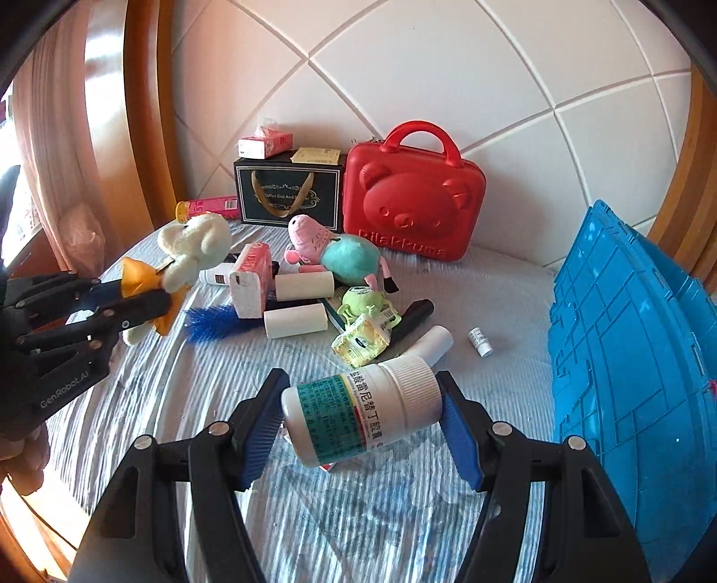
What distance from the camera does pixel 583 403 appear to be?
25.0cm

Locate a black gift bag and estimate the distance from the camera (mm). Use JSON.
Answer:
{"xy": [287, 192], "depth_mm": 609}

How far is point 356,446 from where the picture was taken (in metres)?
0.09

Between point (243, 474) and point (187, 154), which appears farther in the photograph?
point (187, 154)

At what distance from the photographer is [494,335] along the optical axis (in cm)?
49.3

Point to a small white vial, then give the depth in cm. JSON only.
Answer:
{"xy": [480, 342], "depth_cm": 45.2}

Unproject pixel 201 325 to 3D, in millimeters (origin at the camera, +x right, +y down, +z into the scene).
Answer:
(-271, 36, 424)

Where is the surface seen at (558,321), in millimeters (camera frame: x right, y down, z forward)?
(372, 32, 413)

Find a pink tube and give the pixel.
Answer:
[206, 208]

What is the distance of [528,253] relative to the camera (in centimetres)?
69.3

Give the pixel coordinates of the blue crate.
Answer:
(627, 358)

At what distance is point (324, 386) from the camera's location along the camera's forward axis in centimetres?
9.8

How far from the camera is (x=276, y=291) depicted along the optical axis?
17.73 inches

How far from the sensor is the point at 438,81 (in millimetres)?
453

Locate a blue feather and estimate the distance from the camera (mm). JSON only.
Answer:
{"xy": [215, 320], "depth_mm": 435}

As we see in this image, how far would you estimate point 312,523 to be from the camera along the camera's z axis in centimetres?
25.9

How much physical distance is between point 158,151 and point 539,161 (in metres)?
1.08

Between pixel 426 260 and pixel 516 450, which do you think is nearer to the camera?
pixel 516 450

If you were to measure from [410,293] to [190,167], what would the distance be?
0.84 metres

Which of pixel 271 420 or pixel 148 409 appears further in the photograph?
pixel 148 409

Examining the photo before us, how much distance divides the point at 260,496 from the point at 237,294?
0.30 meters

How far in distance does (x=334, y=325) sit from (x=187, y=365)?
26.9cm

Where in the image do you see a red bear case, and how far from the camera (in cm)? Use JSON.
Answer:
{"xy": [412, 211], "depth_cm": 52.5}
